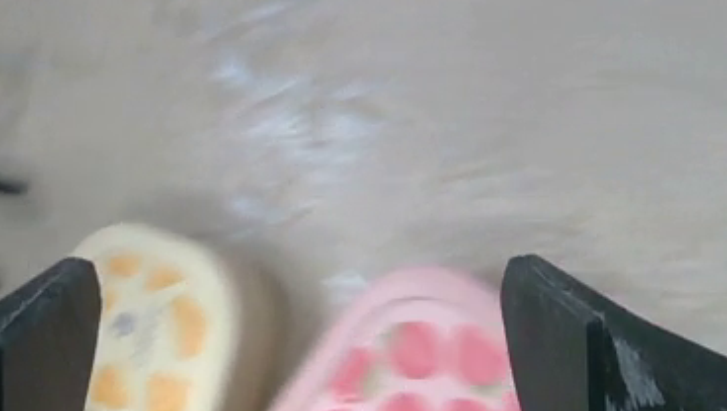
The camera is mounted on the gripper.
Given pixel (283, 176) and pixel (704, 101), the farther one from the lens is pixel (283, 176).
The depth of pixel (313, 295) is 0.40 meters.
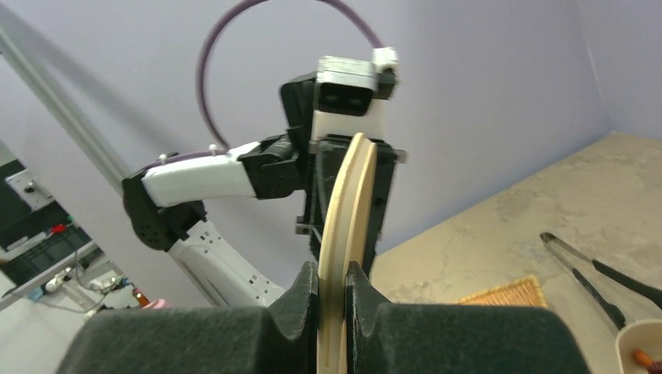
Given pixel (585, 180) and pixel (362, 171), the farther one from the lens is pixel (585, 180).
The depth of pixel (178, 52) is 0.65 meters.
